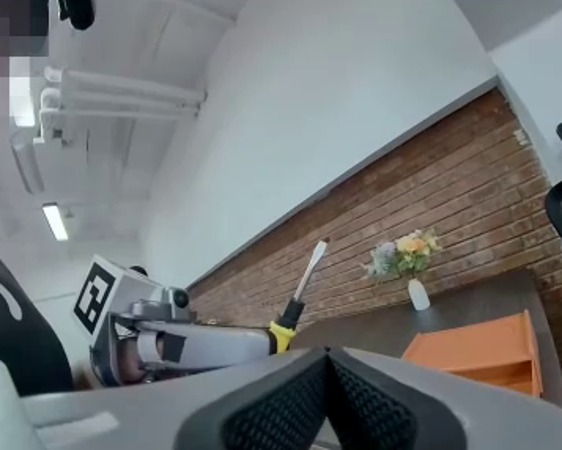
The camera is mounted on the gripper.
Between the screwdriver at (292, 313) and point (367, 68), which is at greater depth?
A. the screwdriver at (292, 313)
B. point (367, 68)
B
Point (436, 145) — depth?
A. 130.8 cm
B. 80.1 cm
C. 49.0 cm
B
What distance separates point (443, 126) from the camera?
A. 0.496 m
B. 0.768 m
B
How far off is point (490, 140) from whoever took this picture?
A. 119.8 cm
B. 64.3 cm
B
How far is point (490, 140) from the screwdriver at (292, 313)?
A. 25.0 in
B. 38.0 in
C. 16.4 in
B
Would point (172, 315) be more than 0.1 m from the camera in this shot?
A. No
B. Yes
B
